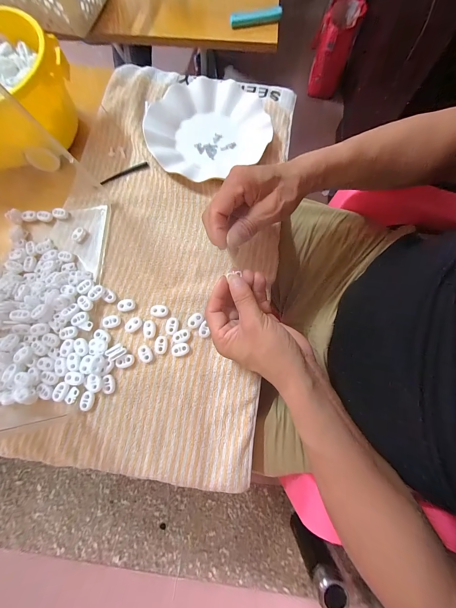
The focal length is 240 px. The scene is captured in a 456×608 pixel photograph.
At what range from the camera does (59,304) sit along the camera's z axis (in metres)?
0.303

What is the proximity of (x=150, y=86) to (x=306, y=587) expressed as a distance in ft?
3.890

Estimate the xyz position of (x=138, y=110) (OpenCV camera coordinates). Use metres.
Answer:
(-0.145, -0.312, 0.389)

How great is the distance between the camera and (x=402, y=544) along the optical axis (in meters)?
0.197

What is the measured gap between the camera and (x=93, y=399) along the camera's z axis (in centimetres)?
29.0

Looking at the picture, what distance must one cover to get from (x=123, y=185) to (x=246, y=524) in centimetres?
89.4

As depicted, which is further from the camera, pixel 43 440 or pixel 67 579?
pixel 67 579

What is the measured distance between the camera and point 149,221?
348 mm

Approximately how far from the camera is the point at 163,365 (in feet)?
0.987

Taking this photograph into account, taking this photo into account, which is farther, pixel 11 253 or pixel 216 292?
pixel 11 253

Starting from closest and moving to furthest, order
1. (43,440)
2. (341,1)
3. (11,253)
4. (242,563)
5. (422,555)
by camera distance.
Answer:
(422,555) → (43,440) → (11,253) → (242,563) → (341,1)

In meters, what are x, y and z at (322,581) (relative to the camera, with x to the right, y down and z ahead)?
(0.188, 0.552, 0.480)

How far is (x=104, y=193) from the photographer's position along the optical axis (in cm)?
35.0

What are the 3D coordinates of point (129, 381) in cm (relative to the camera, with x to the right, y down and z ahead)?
(-12.1, 9.6, 29.8)

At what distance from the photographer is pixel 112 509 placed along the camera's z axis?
69.9cm

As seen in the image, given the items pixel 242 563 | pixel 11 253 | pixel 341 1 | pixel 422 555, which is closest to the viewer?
pixel 422 555

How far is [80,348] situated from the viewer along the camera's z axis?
0.294 meters

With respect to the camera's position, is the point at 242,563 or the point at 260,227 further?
the point at 242,563

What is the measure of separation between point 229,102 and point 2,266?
416 mm

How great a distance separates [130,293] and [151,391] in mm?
130

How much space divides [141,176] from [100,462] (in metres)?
0.386

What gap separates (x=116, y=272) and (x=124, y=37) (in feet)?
1.551

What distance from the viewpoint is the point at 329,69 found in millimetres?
988
